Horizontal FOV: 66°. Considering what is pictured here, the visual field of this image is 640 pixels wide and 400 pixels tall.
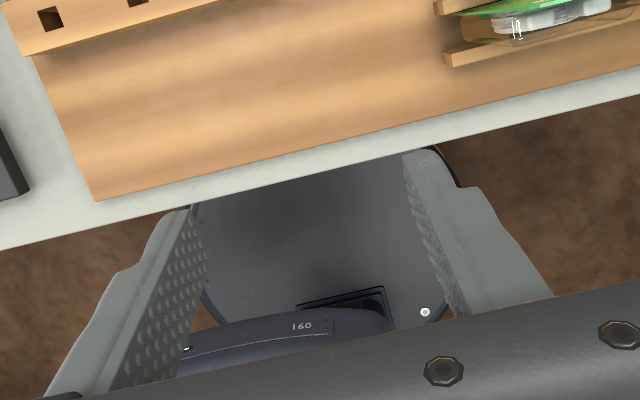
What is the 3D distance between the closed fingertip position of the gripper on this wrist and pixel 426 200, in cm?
4.7

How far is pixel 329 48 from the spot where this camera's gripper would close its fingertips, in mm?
178

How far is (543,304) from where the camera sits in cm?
6.4

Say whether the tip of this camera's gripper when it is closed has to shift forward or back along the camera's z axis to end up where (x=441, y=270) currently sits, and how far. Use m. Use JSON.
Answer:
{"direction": "back", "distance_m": 0.047}

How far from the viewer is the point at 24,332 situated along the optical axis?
4.481ft

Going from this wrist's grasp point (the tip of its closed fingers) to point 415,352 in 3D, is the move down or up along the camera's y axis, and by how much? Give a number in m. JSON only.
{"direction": "down", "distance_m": 0.017}

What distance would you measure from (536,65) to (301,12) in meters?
0.149

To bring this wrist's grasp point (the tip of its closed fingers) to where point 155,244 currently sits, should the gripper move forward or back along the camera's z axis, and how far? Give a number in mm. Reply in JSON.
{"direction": "back", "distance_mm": 19}

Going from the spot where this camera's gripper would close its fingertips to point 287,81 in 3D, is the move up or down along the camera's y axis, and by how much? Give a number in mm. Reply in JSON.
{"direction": "up", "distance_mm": 78}

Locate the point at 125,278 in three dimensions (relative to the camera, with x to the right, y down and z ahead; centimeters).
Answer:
(-4.9, 2.0, 12.4)

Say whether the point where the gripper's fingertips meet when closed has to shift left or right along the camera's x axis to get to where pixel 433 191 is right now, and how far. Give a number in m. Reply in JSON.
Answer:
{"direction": "right", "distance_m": 0.034}

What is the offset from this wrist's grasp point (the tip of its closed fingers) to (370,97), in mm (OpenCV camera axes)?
(38, -68, 158)

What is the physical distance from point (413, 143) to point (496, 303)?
0.257 meters

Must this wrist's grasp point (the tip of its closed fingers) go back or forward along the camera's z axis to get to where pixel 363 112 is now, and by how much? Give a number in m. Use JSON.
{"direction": "forward", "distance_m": 0.162}

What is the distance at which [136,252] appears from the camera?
1276 mm

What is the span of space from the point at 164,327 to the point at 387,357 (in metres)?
0.071

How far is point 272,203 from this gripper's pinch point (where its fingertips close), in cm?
79.9

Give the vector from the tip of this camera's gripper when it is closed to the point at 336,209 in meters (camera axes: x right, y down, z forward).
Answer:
(0.037, 0.016, 0.795)

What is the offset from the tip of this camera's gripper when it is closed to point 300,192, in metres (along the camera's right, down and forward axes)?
(-0.032, -0.017, 0.785)

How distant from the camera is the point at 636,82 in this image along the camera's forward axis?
315mm
